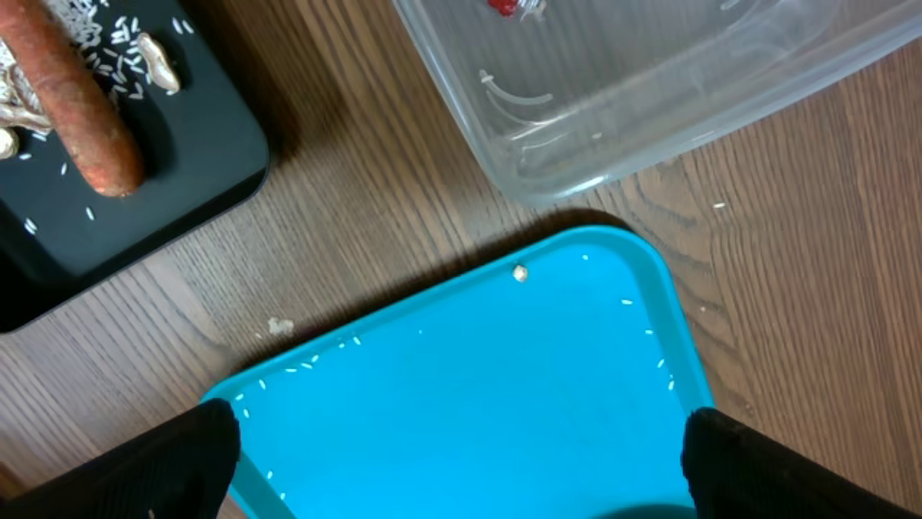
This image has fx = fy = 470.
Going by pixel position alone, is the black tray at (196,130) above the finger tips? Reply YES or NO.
YES
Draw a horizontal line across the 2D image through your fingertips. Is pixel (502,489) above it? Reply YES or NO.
NO
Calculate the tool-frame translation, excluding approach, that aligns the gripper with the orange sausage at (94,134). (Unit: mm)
left 172 mm and up 30 mm
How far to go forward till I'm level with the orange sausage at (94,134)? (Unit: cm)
approximately 14.8 cm
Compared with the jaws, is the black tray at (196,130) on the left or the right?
left
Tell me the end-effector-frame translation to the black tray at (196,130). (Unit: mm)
left 137 mm, up 27 mm and forward 173 mm
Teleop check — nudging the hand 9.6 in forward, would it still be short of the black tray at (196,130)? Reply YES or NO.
NO
